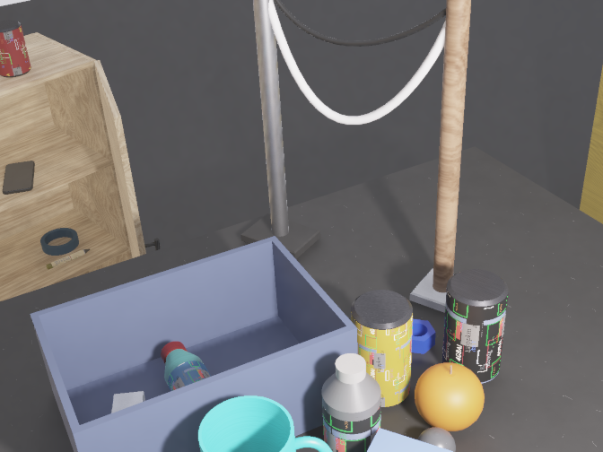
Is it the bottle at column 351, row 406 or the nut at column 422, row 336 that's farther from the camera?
The nut.
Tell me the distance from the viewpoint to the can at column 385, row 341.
Approx. 862 mm.
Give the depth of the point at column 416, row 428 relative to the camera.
Approx. 893 mm.
